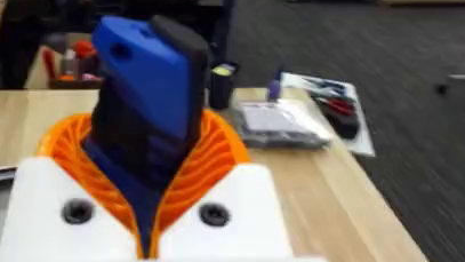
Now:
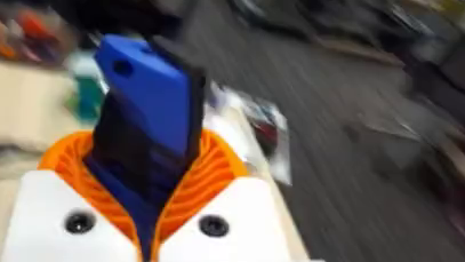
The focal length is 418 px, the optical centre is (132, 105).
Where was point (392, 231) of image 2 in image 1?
out of view
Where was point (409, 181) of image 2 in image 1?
out of view
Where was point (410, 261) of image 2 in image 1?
out of view
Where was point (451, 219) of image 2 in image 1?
out of view
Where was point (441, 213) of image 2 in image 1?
out of view
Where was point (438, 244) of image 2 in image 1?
out of view
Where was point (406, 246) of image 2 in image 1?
out of view
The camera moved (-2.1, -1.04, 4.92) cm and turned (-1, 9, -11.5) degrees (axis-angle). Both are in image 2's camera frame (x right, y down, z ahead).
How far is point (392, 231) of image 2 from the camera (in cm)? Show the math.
Match in image 1: out of view, so can't triangulate
Depth by eye ≈ 205.3 cm
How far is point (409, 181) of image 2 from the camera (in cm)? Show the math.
Match in image 1: out of view, so can't triangulate
Depth by eye ≈ 243.1 cm
